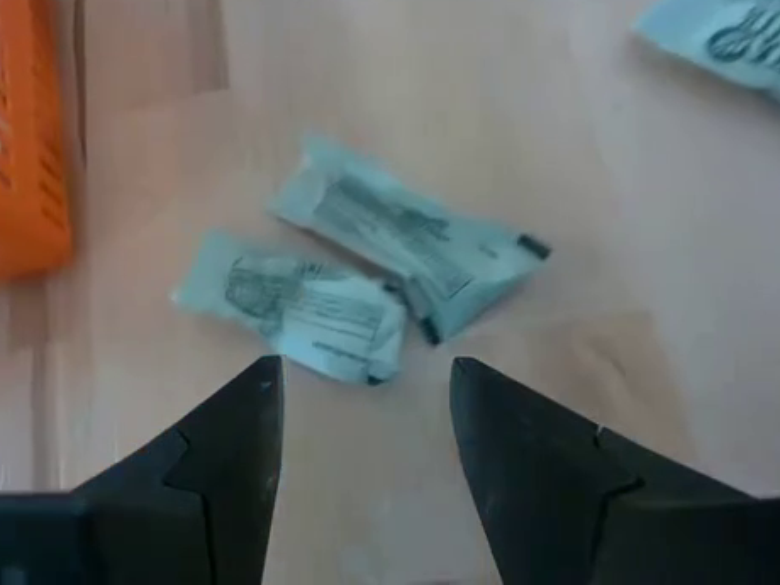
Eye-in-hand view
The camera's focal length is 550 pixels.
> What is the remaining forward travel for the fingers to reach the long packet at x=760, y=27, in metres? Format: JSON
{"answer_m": 0.039}
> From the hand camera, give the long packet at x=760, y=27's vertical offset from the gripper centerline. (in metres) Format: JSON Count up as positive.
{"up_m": 0.068}
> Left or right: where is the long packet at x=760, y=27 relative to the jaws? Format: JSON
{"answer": "right"}
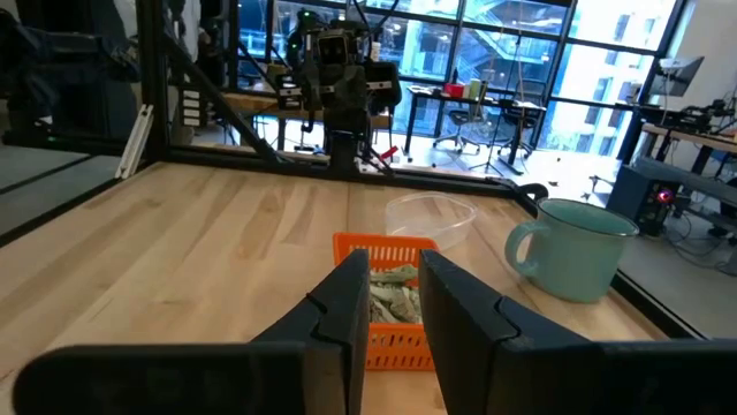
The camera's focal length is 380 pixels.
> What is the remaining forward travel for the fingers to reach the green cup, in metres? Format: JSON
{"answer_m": 0.276}
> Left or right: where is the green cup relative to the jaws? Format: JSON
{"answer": "right"}
